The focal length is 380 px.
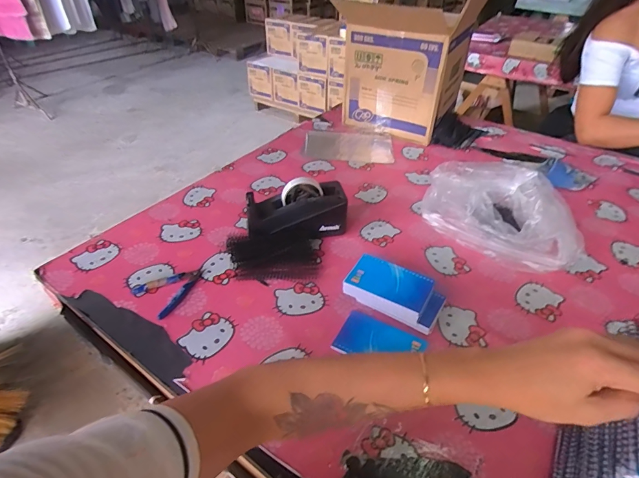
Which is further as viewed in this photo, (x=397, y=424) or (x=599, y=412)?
(x=397, y=424)

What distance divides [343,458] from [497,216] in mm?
554

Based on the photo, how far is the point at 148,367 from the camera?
1.886 ft

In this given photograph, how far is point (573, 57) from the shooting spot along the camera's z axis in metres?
1.152

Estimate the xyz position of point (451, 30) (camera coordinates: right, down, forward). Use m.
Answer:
(0.332, -0.526, 0.947)

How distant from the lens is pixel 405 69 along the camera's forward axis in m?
1.070

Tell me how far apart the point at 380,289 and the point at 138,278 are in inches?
17.60

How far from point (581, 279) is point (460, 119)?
0.695 metres

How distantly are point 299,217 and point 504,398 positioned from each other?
513 millimetres

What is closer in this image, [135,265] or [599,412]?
[599,412]

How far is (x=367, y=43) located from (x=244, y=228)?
66.9 centimetres

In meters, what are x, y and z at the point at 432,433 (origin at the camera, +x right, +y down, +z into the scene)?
(0.148, 0.255, 0.492)

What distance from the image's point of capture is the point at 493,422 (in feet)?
1.671

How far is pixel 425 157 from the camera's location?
1103 mm

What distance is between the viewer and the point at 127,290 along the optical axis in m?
0.672

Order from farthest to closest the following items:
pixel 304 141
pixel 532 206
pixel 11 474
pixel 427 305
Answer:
pixel 304 141 > pixel 532 206 > pixel 427 305 > pixel 11 474

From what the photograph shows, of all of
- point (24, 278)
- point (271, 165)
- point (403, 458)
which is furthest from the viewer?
point (24, 278)

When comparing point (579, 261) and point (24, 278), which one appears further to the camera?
point (24, 278)

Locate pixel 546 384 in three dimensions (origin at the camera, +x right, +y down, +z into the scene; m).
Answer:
(0.182, 0.116, 0.301)

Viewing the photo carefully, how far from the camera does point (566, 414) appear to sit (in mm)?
297

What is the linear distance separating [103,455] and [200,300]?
41.9 centimetres

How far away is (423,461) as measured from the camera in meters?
0.468

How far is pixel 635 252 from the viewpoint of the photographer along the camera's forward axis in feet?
2.575
